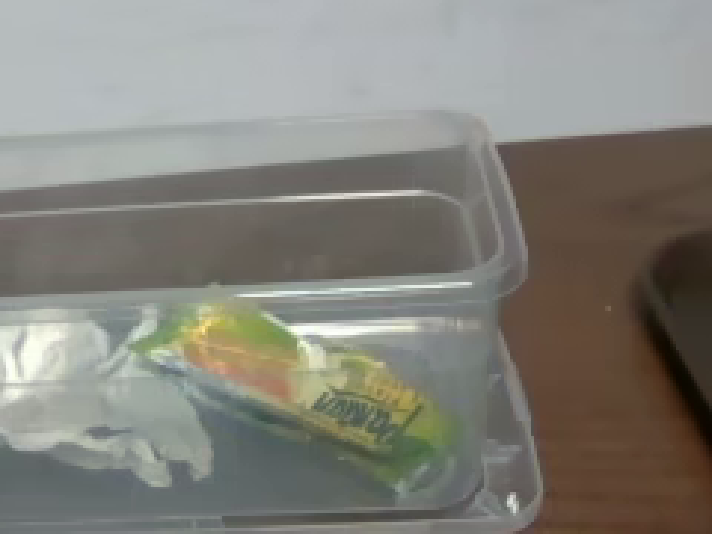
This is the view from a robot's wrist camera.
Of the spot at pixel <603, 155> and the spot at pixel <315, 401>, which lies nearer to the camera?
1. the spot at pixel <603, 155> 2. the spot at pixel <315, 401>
2.

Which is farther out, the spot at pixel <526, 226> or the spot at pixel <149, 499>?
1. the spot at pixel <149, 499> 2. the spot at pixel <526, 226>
2.

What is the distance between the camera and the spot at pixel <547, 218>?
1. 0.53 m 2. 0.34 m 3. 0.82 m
1.

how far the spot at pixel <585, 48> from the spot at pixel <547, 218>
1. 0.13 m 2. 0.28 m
1.

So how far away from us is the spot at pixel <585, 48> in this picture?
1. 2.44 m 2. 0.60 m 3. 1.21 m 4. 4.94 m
2.

